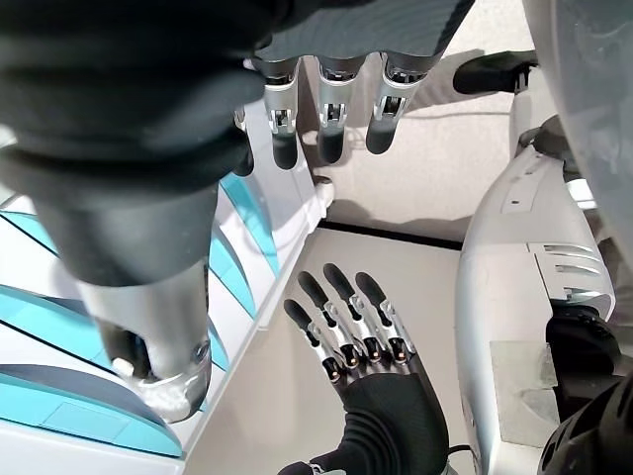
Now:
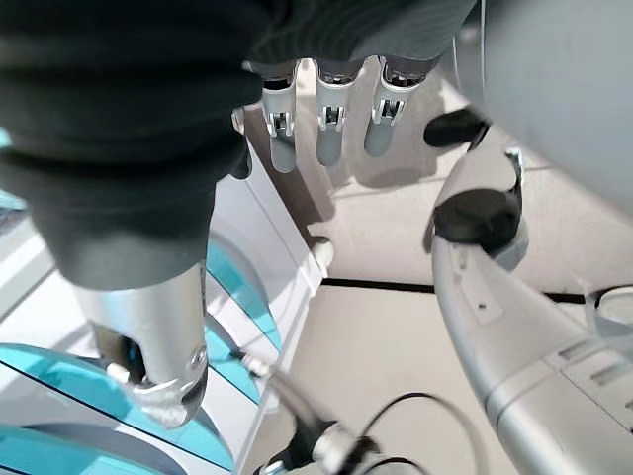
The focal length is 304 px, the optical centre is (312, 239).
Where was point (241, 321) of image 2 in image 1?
[246, 245]
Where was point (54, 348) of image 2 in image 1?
hidden
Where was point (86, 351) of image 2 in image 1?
hidden
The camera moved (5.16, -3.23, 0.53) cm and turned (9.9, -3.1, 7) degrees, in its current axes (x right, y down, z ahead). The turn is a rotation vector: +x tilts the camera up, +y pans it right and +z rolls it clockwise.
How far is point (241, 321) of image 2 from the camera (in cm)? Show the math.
Match in image 1: (246, 245)
Lens distortion: small
With the camera's turn undone = (246, 245) rotated by (-9.9, 3.1, -7) degrees = (266, 305)
Parallax in x = 266 - 241 = 25 px
Pixels from centre = 266 - 312 = -46 px
Depth = (focal length * move right - pixels from centre * move ahead) / parallax = (304 * 5.16 - (-46) * 0.53) / 25 = (1568.64 - (-24.38)) / 25 = 1593.02 / 25 = 63.7 cm
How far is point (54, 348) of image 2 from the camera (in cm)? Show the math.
Match in image 1: hidden, so can't triangulate
Estimated depth ≈ 37.2 cm
